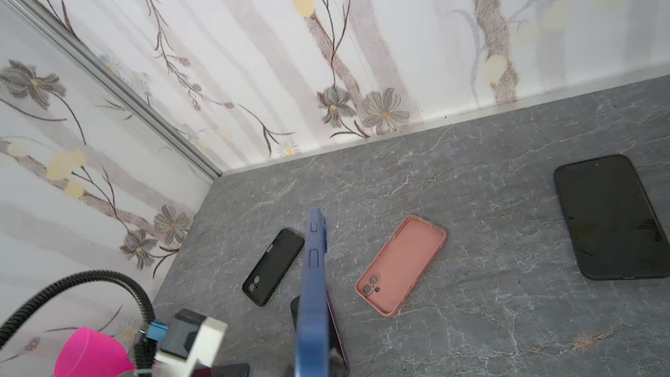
camera depth of the phone near (620, 241)	33.1 centimetres
the phone near (620, 241) real-world length	14.8 centimetres
